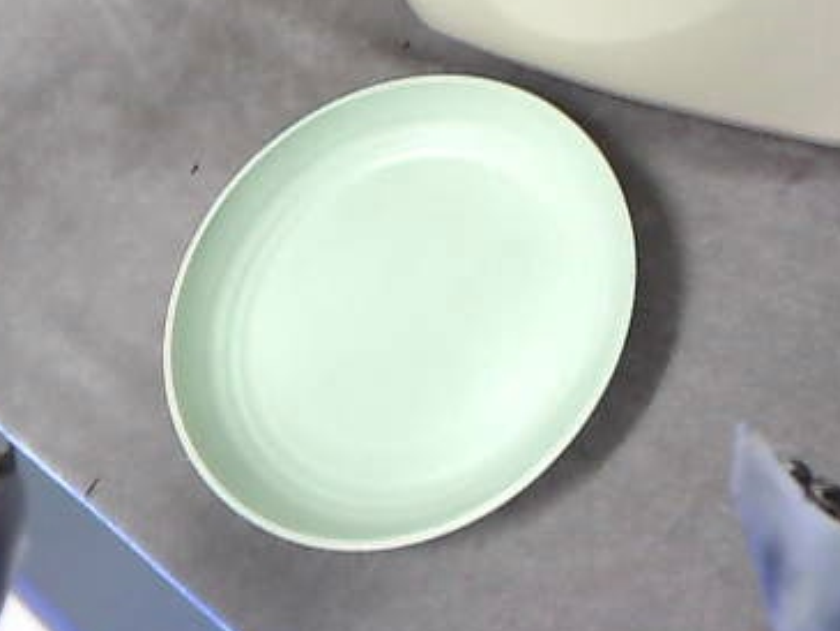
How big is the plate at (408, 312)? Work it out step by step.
True size: about 19.9 cm
Edges: (234, 511), (564, 115)
Apparent size = sqrt((564 - 234)^2 + (511 - 115)^2) = 515 px
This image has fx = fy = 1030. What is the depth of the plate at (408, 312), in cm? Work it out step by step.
Distance = focal length * true size / apparent size = 1030 * 19.9 / 515 = 39.8 cm
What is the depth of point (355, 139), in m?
0.458
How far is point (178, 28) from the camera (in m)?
0.564
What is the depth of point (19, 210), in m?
0.552
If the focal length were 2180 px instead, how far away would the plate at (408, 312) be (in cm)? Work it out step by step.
Distance = focal length * true size / apparent size = 2180 * 19.9 / 515 = 84.2 cm
